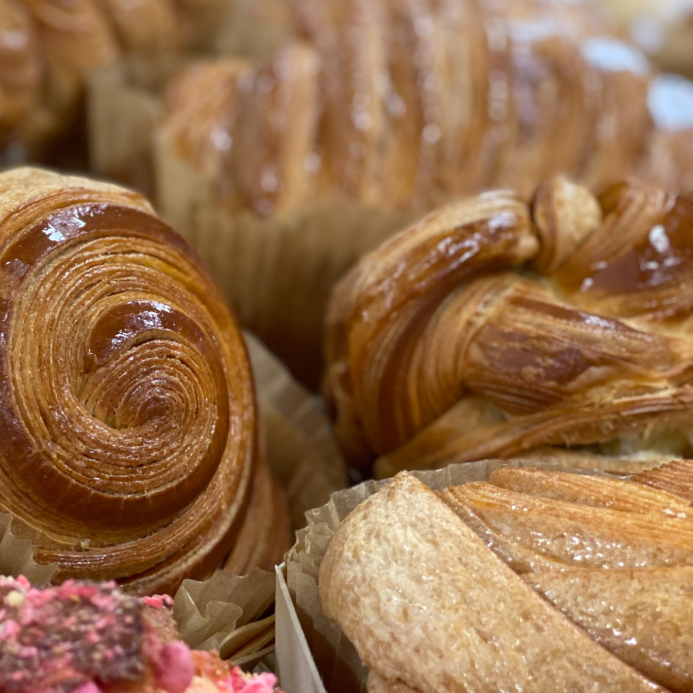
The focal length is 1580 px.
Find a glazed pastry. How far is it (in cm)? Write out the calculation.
Pixel: (386, 125)
Edge pixels: (165, 213), (622, 42)
Size in pixels = √((622 - 165)² + (213 - 42)²) = 488 px
Actual size ≈ 12.6 cm
Distance from the camera = focal length × actual size / size in pixels = 1580 × 12.6 / 488 = 40.8 cm
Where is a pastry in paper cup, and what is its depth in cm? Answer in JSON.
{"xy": [108, 344], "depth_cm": 26.5}
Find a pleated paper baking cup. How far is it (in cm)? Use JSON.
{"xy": [6, 532], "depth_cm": 25.5}
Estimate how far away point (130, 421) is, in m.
0.267
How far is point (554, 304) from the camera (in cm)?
29.2
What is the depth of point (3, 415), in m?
0.257
